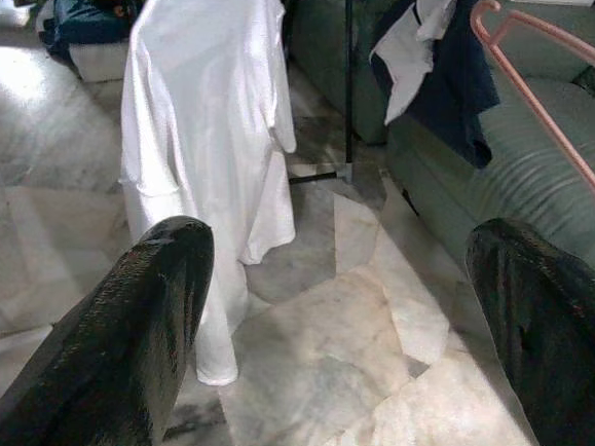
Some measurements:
Q1. What's the camera's distance to the point at (x=343, y=407)?
A1. 83.9 cm

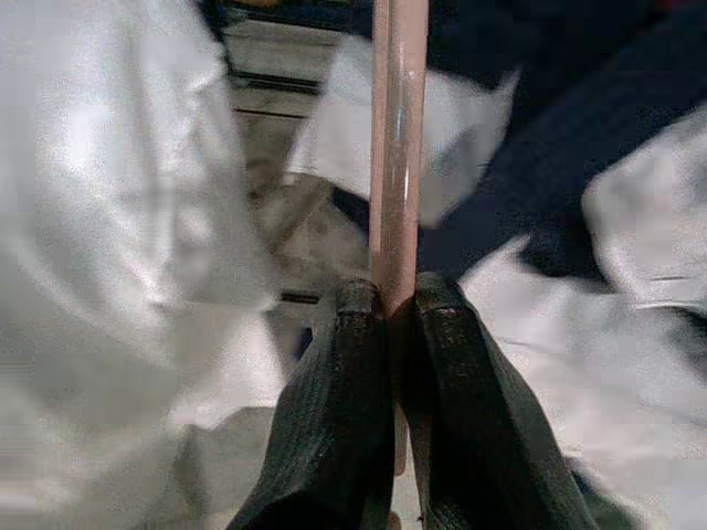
Q2. What's the camera's distance to the point at (x=308, y=231)?
A2. 99.9 cm

